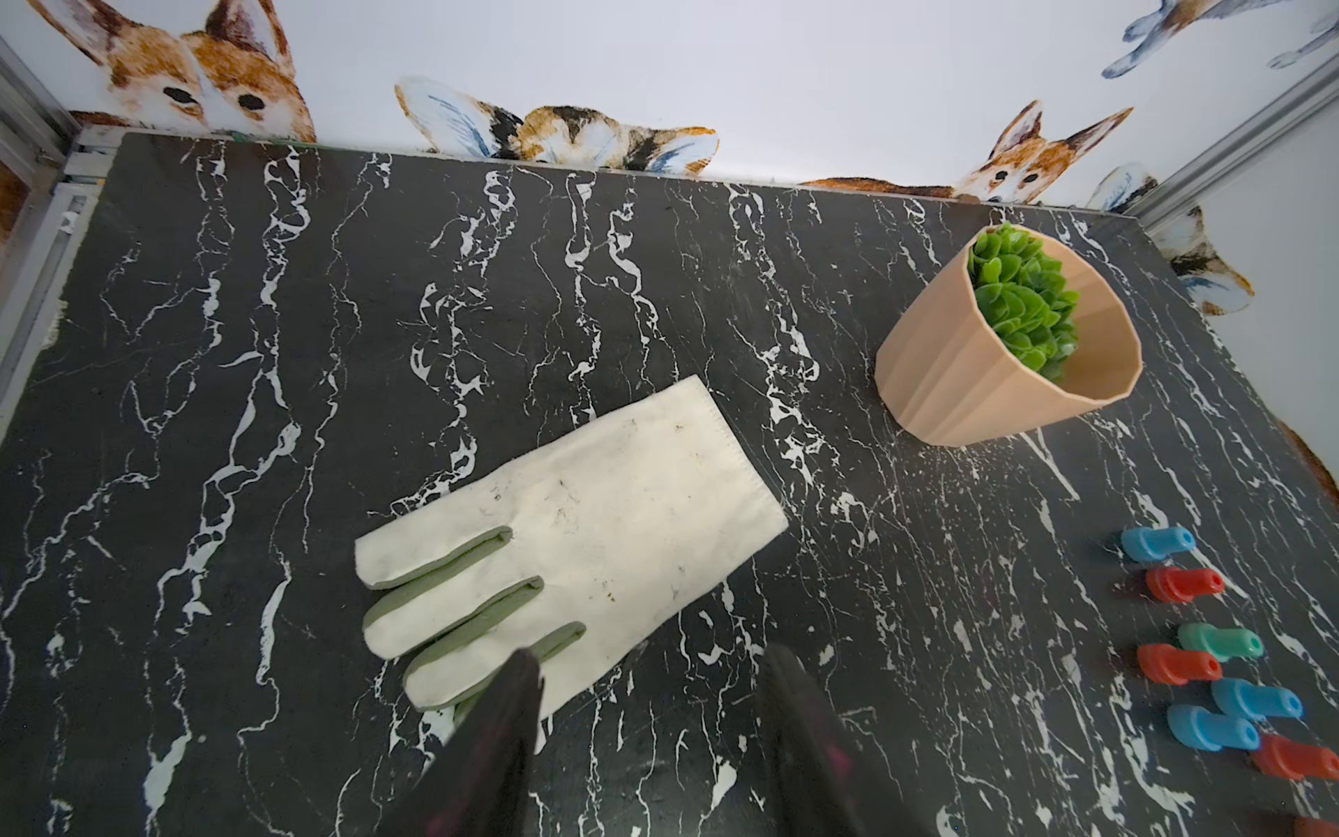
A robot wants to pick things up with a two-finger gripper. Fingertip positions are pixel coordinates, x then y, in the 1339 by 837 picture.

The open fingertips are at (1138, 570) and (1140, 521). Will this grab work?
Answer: Yes

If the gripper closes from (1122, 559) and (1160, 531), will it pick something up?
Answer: Yes

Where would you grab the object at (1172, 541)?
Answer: [[1136, 576], [1148, 520]]

